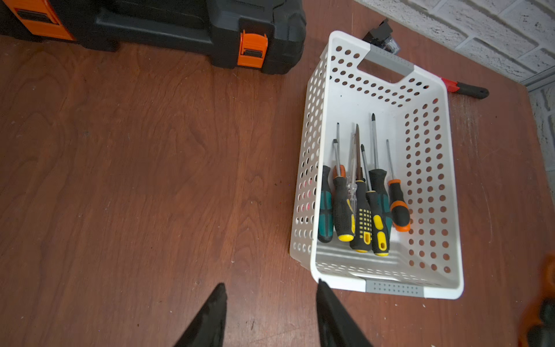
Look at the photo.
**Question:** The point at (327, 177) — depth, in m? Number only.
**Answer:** 0.282

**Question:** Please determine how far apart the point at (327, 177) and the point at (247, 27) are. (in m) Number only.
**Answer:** 0.210

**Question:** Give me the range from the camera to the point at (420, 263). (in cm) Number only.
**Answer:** 28.4

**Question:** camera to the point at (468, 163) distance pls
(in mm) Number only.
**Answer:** 414

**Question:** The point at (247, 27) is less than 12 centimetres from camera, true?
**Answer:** no

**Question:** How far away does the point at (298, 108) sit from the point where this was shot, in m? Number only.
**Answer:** 0.318

